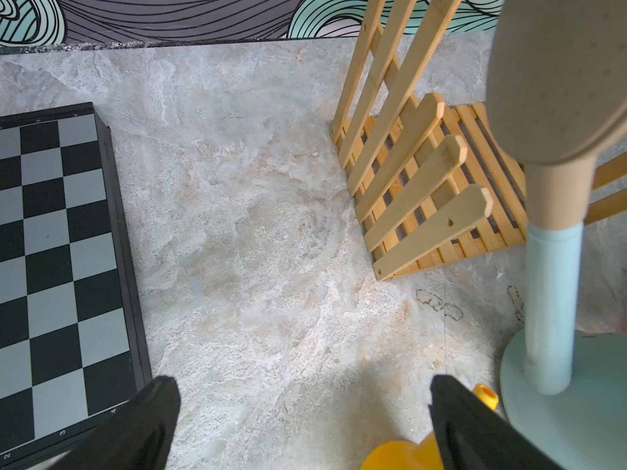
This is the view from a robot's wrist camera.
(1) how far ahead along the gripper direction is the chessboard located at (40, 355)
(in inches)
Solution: Still 3.5 inches.
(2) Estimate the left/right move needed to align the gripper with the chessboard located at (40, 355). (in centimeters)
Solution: About 21.4 centimeters left.
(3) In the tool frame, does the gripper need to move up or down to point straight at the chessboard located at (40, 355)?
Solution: Move down.
